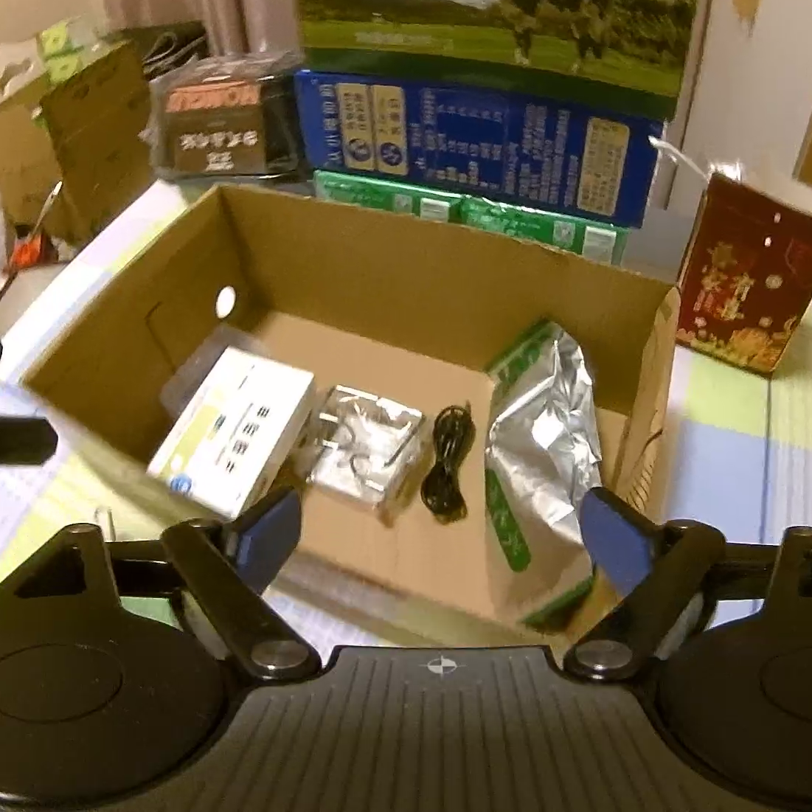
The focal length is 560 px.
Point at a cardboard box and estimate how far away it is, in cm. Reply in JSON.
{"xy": [514, 147], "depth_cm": 36.9}
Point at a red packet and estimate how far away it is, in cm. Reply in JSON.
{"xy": [756, 257], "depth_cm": 32.7}
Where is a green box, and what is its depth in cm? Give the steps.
Pixel: (596, 240)
Endpoints: (461, 211), (625, 247)
Size in the image = √((625 - 461)² + (247 - 211)²) = 168 px
Physical size ≈ 12.9 cm
Distance = focal length · physical size / size in the image = 560 · 12.9 / 168 = 43.0 cm
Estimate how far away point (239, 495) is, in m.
0.30
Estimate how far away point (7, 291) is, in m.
0.78
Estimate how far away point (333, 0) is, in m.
0.32
